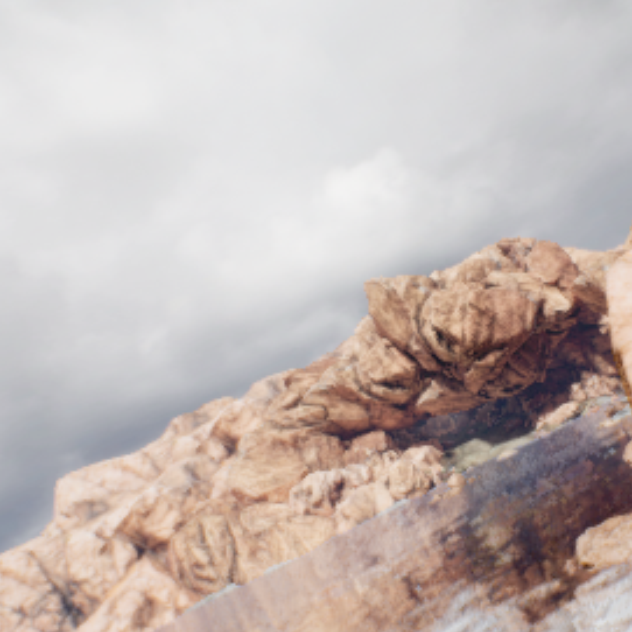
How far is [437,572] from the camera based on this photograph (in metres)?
69.6

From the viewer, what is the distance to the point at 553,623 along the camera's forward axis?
40.3 m

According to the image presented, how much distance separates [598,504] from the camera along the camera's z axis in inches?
2495

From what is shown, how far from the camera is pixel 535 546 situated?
59.9 meters
